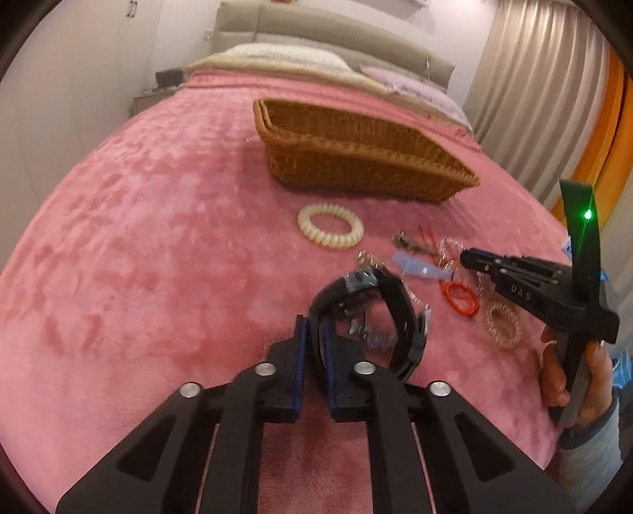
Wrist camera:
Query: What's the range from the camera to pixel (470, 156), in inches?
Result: The camera is 32.2 inches from pixel (470, 156).
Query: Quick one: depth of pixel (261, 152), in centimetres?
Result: I'd say 28.1 centimetres.
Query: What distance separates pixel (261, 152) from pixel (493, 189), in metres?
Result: About 0.617 metres apart.
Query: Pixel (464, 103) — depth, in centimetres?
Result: Looks like 177.2 centimetres.
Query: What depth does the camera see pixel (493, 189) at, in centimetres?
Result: I'd estimate 52.5 centimetres.
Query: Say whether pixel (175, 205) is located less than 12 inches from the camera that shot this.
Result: Yes.
